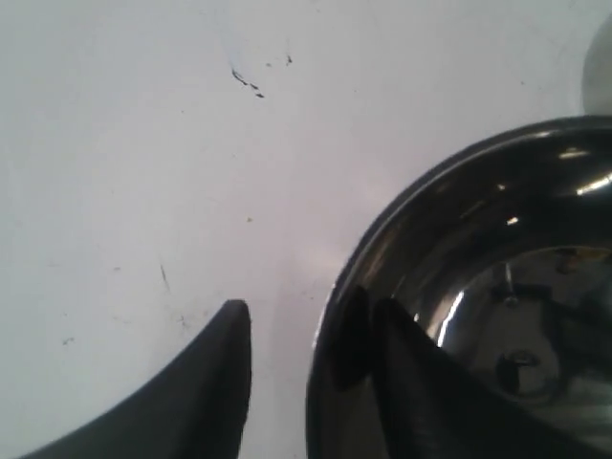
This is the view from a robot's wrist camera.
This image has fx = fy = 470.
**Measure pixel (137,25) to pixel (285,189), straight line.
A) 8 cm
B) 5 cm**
A

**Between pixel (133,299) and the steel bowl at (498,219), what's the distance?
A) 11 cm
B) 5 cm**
A

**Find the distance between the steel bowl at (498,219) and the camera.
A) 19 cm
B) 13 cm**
B

